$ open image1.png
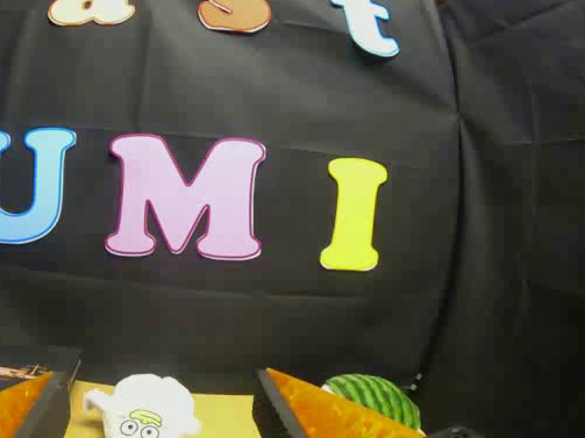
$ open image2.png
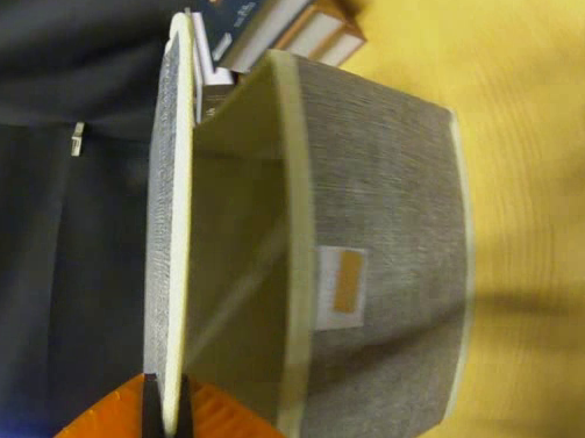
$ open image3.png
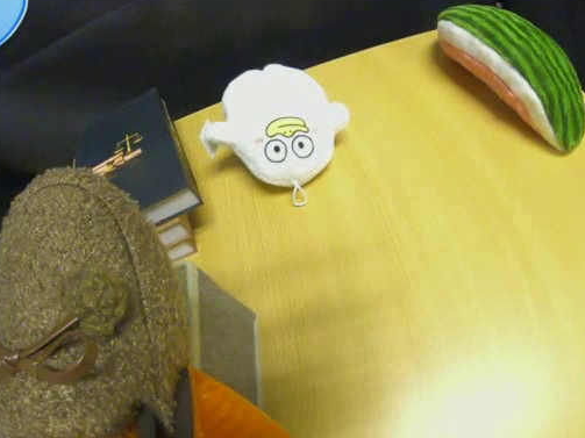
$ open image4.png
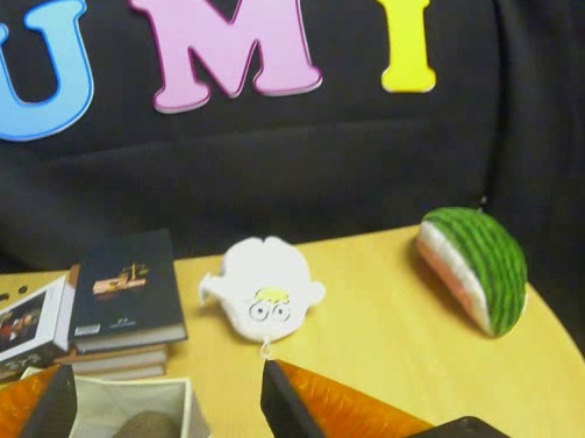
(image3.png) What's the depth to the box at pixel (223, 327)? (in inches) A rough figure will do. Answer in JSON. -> {"value_in": 12}
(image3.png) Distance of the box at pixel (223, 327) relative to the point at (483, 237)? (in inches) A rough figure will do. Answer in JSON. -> {"value_in": 12}
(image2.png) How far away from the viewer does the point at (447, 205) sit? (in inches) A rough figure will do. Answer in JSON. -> {"value_in": 9}
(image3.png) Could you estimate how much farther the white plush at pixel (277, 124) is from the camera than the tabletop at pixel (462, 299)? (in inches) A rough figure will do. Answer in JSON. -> {"value_in": 3}
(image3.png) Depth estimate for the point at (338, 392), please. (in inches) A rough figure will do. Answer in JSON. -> {"value_in": 14}
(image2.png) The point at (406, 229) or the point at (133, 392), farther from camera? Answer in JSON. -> {"value": "point at (406, 229)"}
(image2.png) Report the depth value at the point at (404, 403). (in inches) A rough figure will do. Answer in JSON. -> {"value_in": 8}
